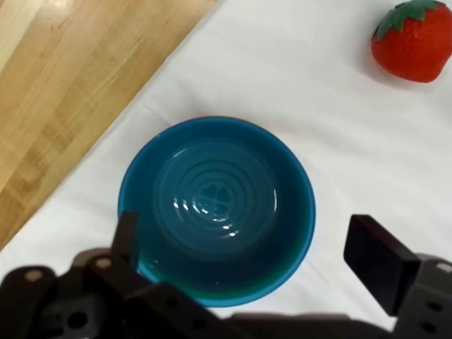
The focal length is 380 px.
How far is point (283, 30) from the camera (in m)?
0.271
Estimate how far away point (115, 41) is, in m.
0.294
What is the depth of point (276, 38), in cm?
27.2
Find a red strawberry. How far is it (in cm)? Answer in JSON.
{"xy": [418, 47], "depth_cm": 22.9}
